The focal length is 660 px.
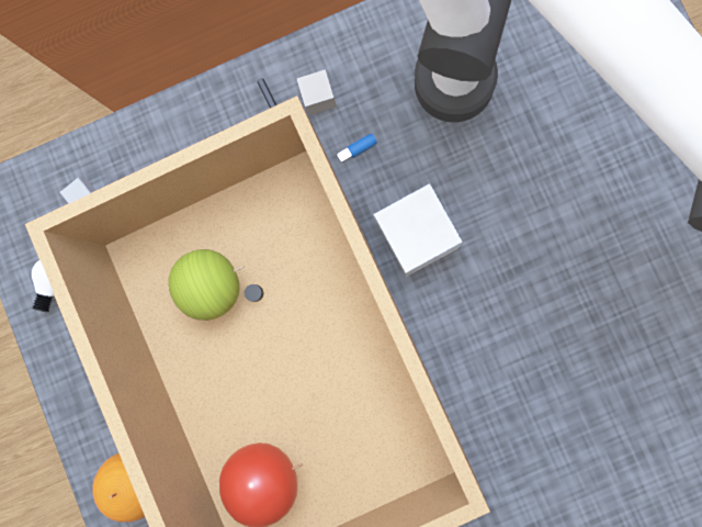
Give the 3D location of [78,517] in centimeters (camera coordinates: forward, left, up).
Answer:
(147.1, 59.6, -55.6)

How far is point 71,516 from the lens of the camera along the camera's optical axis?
147.2cm

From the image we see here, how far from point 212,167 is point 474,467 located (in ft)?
1.25

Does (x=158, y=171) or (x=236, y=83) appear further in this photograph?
(x=236, y=83)

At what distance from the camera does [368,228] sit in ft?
2.22

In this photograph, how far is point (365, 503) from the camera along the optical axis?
65.1cm

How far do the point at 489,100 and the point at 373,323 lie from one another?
0.830ft

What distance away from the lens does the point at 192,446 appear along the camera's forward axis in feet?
2.20

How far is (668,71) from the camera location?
1.086 ft

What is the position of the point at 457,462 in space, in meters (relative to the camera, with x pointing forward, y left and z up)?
(0.533, -0.087, -0.161)

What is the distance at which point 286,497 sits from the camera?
60.1cm

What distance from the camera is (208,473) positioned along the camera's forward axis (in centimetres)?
66.8

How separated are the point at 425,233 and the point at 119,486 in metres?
0.37

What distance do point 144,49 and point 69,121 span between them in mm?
431

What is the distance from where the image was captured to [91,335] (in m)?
0.58

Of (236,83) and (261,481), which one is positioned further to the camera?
(236,83)
